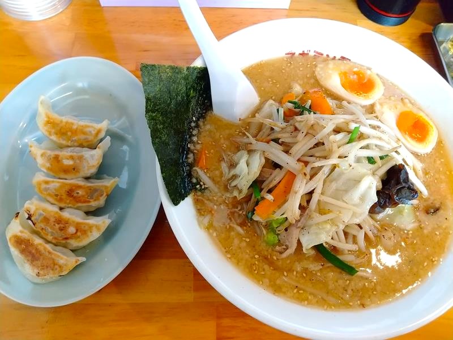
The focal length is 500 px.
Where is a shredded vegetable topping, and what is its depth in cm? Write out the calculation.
Location: (317, 174)
Endpoints: (231, 156), (424, 195)
Span in the image = √((424 - 231)² + (195 - 156)²) = 197 px
True span ≈ 14.9 cm
Depth = focal length · true span / span in the image = 500 · 14.9 / 197 = 37.8 cm
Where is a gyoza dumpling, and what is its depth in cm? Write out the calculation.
Location: (63, 224)
Endpoints: (20, 212), (99, 234)
Span in the image = √((99 - 20)² + (234 - 212)²) = 82 px
True span ≈ 6.6 cm
Depth = focal length · true span / span in the image = 500 · 6.6 / 82 = 40.2 cm
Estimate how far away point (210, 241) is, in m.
0.372
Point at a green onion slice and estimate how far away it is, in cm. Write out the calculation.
Location: (335, 260)
Endpoints: (315, 245), (355, 274)
Span in the image = √((355 - 315)² + (274 - 245)²) = 49 px
True span ≈ 3.6 cm
Depth = focal length · true span / span in the image = 500 · 3.6 / 49 = 36.7 cm
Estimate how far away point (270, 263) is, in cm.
37.5
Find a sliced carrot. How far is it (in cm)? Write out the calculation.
Location: (277, 196)
Endpoints: (259, 216), (294, 174)
Span in the image = √((294 - 259)² + (216 - 174)²) = 55 px
True span ≈ 4.0 cm
Depth = focal length · true span / span in the image = 500 · 4.0 / 55 = 36.4 cm
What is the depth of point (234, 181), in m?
0.387
